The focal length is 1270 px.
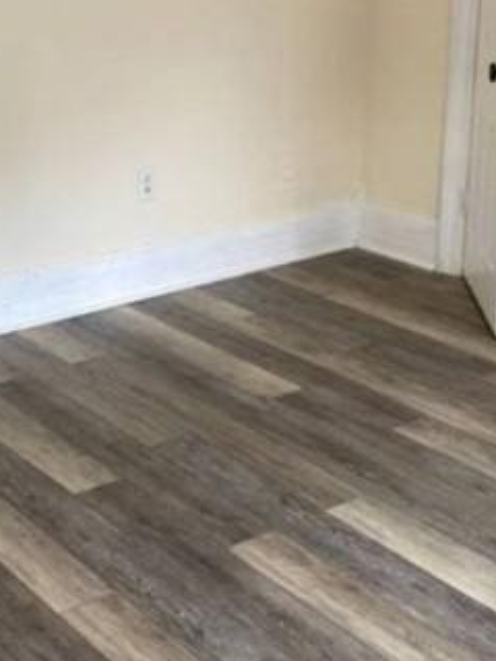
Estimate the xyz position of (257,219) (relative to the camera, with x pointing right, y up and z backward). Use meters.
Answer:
(0.04, 0.46, -5.25)

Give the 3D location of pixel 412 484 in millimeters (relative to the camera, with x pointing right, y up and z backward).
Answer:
(447, -421, -3486)

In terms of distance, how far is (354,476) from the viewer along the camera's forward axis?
3.53 meters

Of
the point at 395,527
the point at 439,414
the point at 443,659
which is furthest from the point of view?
the point at 439,414

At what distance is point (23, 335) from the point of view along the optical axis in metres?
4.54

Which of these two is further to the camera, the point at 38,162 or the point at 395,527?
the point at 38,162

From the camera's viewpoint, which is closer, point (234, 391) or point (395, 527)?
point (395, 527)

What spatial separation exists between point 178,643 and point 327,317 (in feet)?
7.19

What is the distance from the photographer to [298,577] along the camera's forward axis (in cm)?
302

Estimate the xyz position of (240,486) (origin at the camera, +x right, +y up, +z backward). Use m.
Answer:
(-0.02, -0.43, -3.46)

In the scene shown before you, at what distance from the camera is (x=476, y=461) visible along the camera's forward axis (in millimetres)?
3618

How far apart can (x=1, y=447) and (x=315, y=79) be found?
2323mm

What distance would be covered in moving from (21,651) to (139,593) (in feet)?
1.11

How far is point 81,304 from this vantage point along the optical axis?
477 centimetres

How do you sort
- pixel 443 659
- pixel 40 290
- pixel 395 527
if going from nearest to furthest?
pixel 443 659, pixel 395 527, pixel 40 290

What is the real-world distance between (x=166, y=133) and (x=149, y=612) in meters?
2.41

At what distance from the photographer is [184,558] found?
309cm

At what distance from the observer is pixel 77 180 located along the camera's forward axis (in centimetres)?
462

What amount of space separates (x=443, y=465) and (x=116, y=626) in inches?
46.6

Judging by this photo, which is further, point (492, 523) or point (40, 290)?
point (40, 290)

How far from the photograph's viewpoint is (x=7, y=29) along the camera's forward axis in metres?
4.30

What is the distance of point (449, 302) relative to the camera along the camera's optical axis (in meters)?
4.93

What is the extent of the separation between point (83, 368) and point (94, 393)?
0.73 feet
